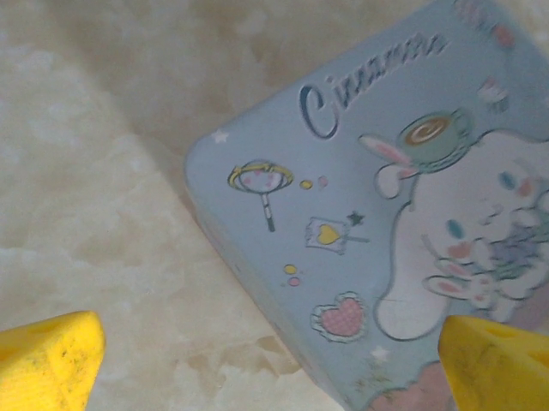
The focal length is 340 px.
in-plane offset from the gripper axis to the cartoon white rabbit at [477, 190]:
right 8 centimetres, up 2 centimetres
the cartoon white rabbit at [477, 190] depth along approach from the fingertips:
5 centimetres
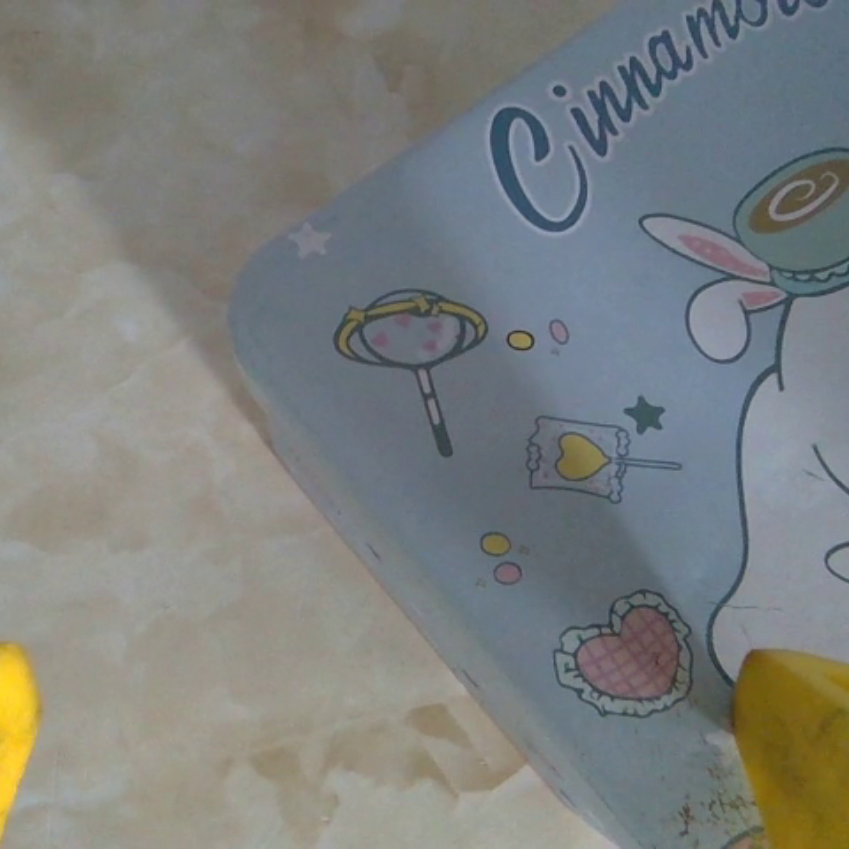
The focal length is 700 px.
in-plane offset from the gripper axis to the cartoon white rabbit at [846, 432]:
right 7 centimetres, up 3 centimetres
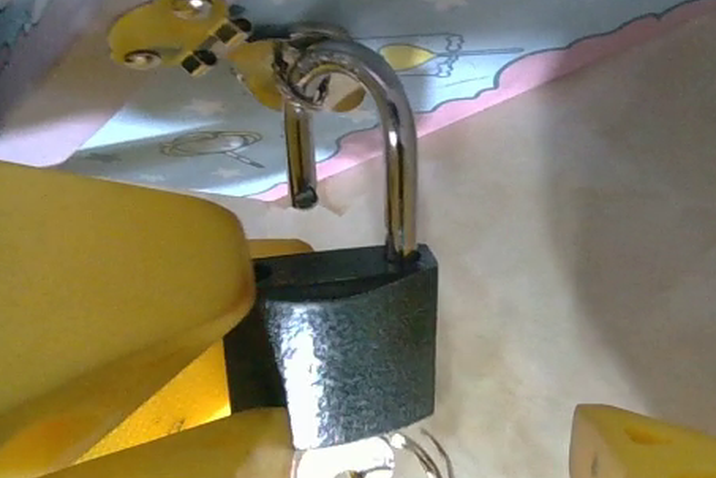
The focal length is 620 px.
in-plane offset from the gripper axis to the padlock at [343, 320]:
left 1 centimetre, up 2 centimetres
